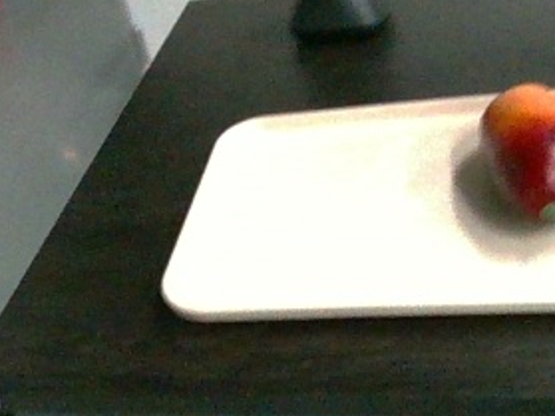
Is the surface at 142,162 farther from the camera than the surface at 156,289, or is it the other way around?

the surface at 142,162

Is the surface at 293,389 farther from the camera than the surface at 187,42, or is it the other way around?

the surface at 187,42

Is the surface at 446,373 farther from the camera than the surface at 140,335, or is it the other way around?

the surface at 140,335

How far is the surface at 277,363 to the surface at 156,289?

4.3 inches

